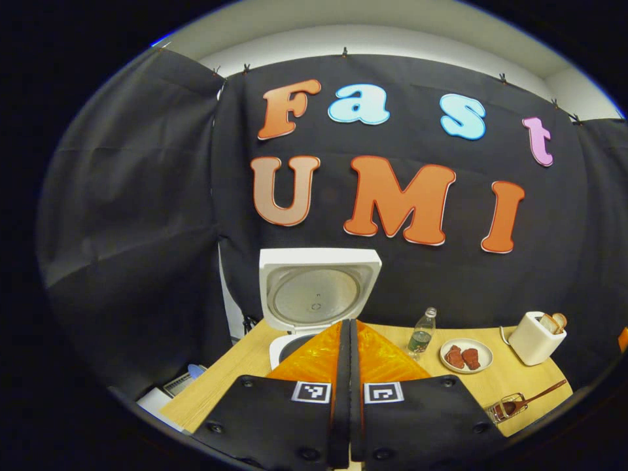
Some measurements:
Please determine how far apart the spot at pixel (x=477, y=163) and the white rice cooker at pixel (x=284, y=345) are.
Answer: Roughly 86.6 centimeters.
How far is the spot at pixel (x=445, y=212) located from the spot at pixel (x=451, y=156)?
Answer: Roughly 23.5 centimeters.
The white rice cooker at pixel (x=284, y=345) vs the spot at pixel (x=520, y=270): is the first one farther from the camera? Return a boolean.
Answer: False
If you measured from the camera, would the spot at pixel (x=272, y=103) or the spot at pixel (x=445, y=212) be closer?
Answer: The spot at pixel (x=445, y=212).
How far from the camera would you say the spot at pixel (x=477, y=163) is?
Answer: Roughly 52.6 centimeters.
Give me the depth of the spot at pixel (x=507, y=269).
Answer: Roughly 54.1 centimeters.
